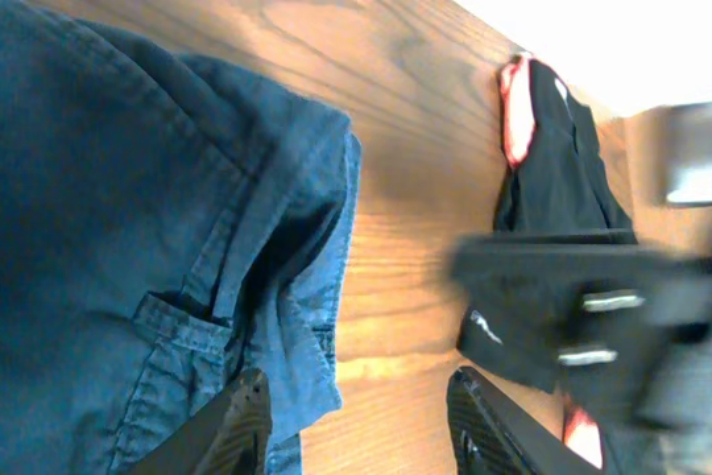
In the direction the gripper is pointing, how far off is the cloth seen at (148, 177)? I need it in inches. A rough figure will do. approx. 3 in
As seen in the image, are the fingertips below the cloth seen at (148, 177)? yes
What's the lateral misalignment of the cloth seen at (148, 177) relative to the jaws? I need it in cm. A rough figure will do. left by 7 cm
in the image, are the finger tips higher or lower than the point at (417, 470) higher
